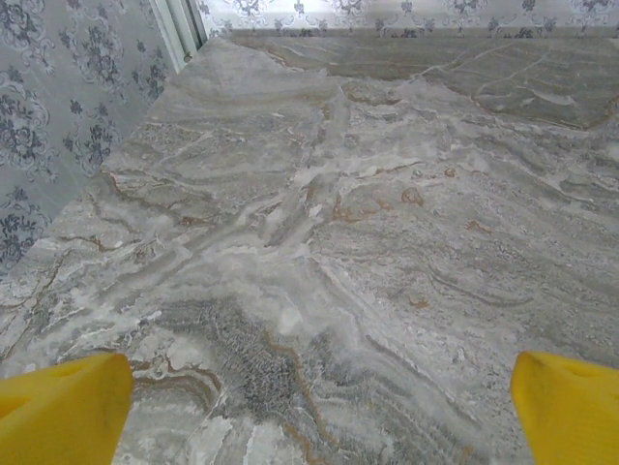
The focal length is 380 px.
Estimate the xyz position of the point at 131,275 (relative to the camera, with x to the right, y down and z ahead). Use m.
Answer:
(-0.107, 0.025, 0.220)

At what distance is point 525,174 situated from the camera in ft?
0.788

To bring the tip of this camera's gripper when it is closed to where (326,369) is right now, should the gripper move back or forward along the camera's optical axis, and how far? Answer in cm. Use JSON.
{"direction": "forward", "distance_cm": 8.1}

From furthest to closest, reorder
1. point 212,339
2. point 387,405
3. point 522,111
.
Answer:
point 522,111
point 212,339
point 387,405

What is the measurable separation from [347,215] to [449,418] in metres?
0.122

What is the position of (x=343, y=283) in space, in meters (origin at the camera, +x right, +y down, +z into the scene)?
(0.016, 0.027, 0.202)

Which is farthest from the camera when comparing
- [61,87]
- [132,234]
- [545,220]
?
[61,87]

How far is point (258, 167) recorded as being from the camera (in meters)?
0.271

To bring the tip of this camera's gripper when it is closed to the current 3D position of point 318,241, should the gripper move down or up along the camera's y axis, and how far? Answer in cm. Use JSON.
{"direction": "up", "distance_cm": 3.0}

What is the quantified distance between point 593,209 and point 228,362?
0.219 meters

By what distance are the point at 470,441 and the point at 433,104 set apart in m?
0.241

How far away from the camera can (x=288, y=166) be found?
0.268 m

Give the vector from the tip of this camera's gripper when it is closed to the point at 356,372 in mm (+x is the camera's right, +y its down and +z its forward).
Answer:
(18, 28, 79)

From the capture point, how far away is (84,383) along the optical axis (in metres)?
0.078

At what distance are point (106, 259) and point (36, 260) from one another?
0.048 m

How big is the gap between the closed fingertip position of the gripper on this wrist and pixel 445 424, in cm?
9.2

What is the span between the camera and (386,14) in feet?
1.317

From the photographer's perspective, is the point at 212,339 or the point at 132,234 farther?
the point at 132,234

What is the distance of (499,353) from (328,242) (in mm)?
103

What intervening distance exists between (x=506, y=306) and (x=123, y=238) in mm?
224

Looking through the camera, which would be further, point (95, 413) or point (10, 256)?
point (10, 256)

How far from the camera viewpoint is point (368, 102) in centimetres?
31.0

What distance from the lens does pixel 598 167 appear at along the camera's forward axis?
0.238m

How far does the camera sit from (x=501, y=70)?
1.056 feet

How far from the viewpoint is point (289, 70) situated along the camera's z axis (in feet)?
1.176

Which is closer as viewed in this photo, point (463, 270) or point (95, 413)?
point (95, 413)

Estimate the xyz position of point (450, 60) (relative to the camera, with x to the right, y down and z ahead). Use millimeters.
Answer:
(123, -156, 341)
